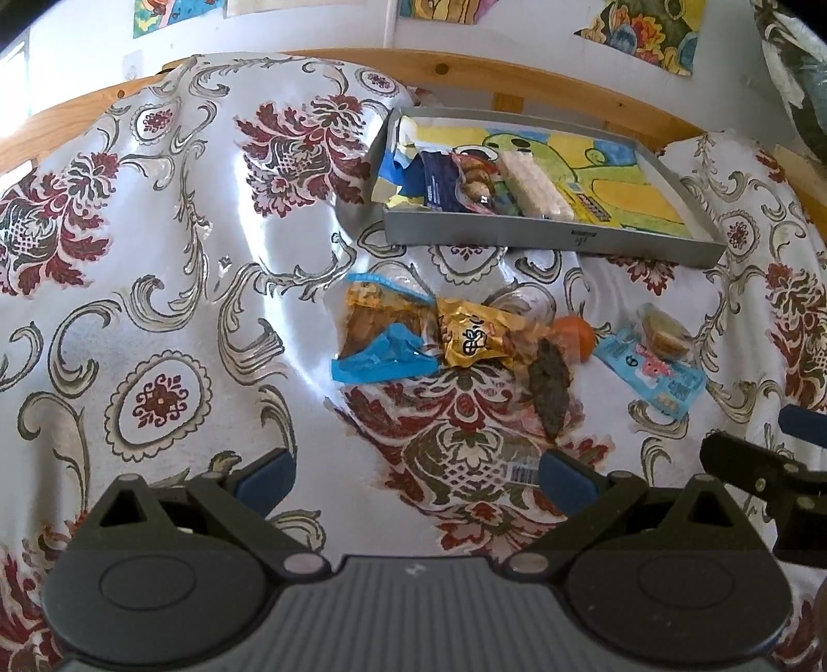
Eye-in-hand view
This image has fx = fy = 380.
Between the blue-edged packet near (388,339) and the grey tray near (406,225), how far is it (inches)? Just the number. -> 4.1
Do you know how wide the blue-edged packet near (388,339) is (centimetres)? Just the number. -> 6.6
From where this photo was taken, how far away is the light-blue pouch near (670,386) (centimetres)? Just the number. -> 24.2
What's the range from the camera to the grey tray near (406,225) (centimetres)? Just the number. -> 28.9
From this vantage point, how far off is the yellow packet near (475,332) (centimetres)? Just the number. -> 26.7
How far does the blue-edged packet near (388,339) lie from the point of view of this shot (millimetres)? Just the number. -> 245
